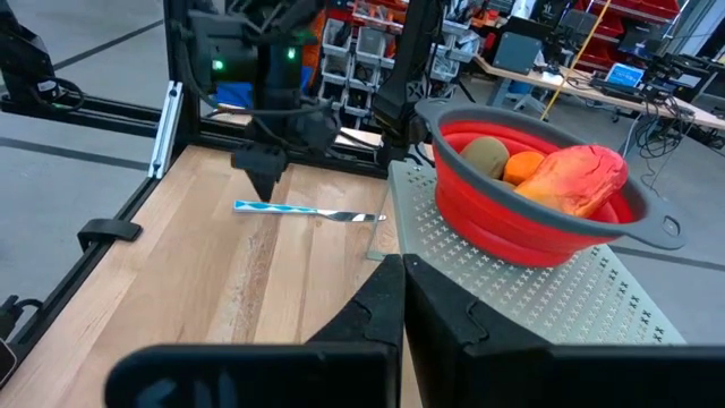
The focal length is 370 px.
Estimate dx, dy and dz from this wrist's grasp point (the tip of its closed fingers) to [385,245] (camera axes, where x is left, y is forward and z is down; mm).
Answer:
(-21, 424, 40)

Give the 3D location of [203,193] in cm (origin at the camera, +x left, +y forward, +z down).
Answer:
(23.5, 53.2, -1.8)

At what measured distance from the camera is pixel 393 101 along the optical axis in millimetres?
583

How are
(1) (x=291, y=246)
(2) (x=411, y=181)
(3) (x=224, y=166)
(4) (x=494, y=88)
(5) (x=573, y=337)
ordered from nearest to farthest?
(5) (x=573, y=337)
(2) (x=411, y=181)
(1) (x=291, y=246)
(3) (x=224, y=166)
(4) (x=494, y=88)

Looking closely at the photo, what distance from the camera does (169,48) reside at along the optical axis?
0.531m

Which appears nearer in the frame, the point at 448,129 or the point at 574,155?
the point at 574,155

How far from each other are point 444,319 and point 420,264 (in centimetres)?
3.1

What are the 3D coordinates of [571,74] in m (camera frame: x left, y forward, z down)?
(-1.372, 2.393, -0.867)

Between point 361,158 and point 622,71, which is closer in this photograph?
point 361,158

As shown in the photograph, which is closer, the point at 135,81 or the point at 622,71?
the point at 622,71

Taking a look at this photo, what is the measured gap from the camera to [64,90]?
0.609 m

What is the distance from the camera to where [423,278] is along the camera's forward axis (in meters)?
0.087

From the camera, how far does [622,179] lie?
290 mm

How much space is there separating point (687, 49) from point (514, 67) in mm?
3987

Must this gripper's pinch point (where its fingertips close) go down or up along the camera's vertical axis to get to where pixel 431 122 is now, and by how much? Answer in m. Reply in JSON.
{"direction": "up", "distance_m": 0.091}

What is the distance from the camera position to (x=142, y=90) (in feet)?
8.074

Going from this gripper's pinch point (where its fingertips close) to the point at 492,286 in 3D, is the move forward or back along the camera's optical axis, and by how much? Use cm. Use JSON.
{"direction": "forward", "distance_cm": 18.2}

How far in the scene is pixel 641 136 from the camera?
2617mm

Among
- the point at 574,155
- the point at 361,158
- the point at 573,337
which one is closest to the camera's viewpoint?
the point at 573,337

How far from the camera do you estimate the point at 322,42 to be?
2107mm

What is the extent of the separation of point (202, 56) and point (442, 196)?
10.46 inches

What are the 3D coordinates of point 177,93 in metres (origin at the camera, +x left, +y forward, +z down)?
(0.285, 0.554, -0.171)

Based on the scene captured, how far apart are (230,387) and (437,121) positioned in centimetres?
31.5

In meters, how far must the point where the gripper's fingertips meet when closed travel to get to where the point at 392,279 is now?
0.024

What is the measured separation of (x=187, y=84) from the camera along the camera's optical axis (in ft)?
1.830

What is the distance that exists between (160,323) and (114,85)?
270.5cm

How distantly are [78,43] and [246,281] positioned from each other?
3.442 metres
